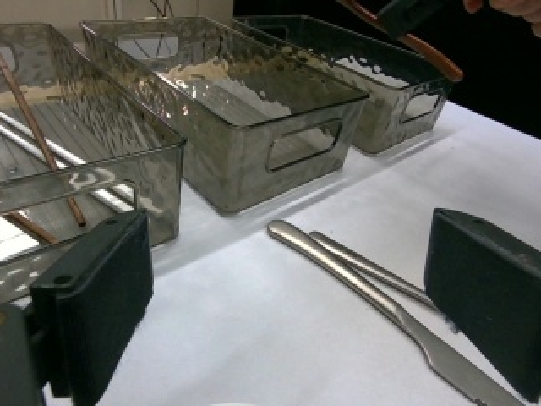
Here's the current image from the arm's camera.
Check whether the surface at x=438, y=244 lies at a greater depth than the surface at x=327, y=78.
nope
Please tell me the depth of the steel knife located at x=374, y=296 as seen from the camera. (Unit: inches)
around 9.4 in
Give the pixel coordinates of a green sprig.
I don't see any green sprig in this image.
